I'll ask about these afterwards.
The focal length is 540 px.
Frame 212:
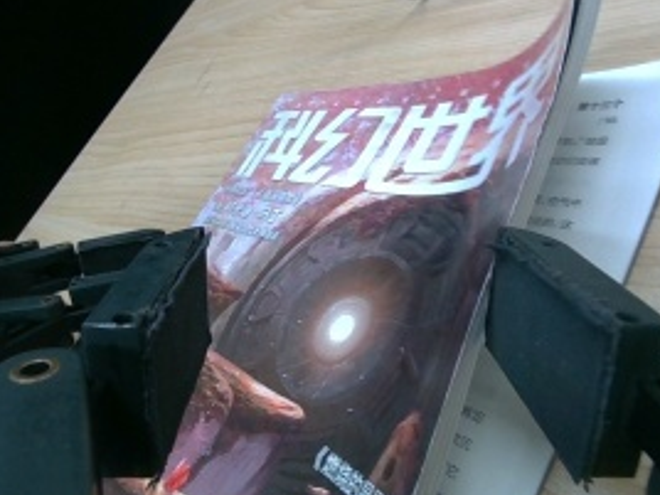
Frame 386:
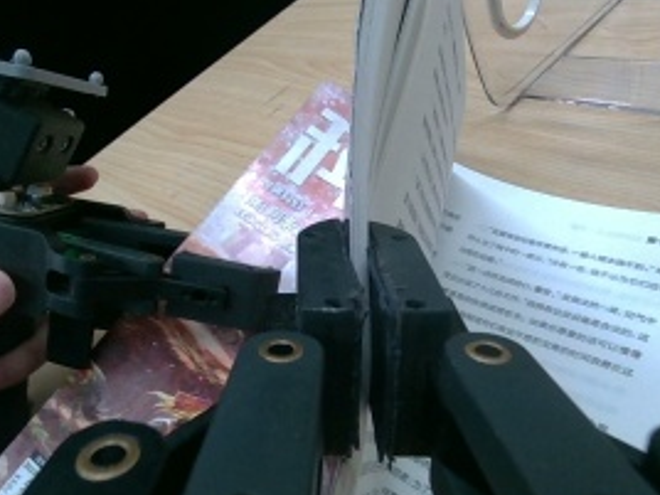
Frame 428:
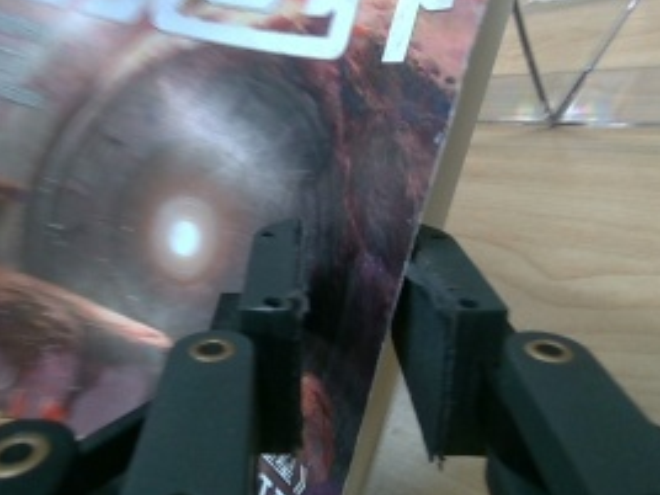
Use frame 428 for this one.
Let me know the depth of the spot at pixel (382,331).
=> It's about 0.099 metres away.
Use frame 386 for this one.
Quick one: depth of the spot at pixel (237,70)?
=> About 0.495 metres from the camera.
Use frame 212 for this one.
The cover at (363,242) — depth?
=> The depth is 0.176 metres.
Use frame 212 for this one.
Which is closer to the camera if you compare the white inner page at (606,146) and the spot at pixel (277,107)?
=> I'd say the white inner page at (606,146).
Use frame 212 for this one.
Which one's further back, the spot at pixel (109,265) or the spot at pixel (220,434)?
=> The spot at pixel (109,265), it's more distant.
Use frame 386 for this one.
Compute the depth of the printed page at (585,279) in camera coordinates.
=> The depth is 0.190 metres.
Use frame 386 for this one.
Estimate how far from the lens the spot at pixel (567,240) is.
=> Looks like 0.206 metres.
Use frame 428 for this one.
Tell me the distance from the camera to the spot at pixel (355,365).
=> Estimated at 0.117 metres.
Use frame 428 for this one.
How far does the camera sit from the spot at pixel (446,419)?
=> Approximately 0.078 metres.
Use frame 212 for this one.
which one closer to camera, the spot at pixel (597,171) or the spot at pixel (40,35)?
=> Should be the spot at pixel (597,171).
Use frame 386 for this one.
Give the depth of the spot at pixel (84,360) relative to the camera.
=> The spot at pixel (84,360) sits about 0.209 metres away.
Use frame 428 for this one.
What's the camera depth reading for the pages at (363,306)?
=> I'd say 0.104 metres.
